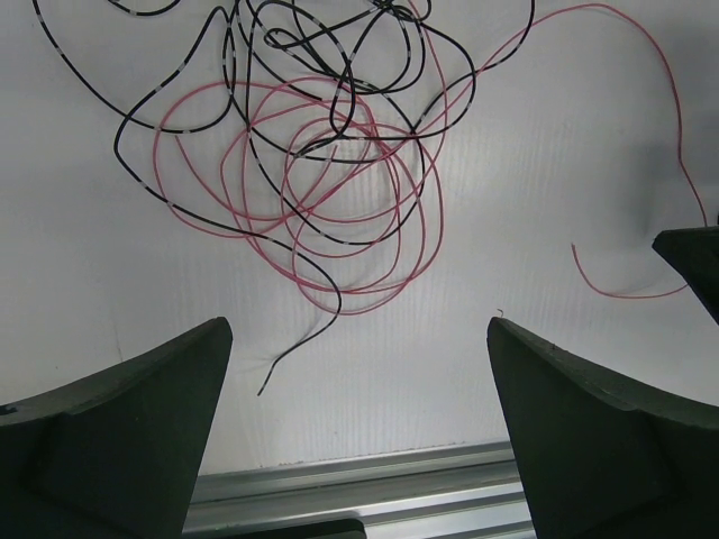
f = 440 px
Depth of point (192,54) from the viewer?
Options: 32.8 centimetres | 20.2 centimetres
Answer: 20.2 centimetres
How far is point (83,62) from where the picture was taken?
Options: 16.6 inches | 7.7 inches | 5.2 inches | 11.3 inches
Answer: 7.7 inches
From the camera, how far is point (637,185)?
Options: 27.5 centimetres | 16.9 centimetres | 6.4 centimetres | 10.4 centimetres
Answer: 27.5 centimetres
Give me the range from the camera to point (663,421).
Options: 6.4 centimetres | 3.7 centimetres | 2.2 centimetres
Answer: 6.4 centimetres
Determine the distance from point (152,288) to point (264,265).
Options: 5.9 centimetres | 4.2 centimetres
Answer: 5.9 centimetres
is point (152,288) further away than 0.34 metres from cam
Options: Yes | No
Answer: No
